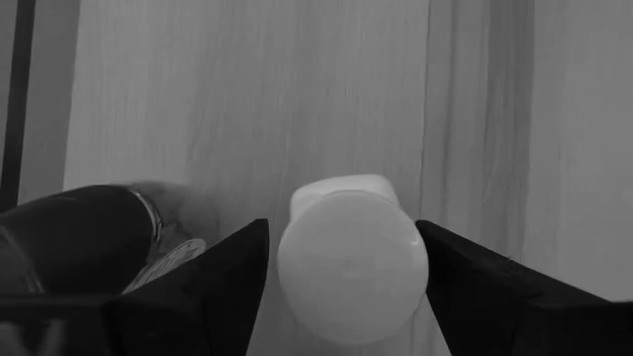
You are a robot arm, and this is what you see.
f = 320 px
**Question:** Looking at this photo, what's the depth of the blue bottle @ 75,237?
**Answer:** 8.7 cm

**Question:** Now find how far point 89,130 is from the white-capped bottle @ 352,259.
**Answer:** 17.3 cm

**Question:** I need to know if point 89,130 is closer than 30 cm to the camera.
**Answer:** yes

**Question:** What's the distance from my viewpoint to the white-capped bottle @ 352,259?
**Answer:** 7.9 cm

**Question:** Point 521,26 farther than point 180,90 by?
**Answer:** 3.1 cm

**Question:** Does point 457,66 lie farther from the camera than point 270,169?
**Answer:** yes

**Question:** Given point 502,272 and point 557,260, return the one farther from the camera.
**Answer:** point 557,260

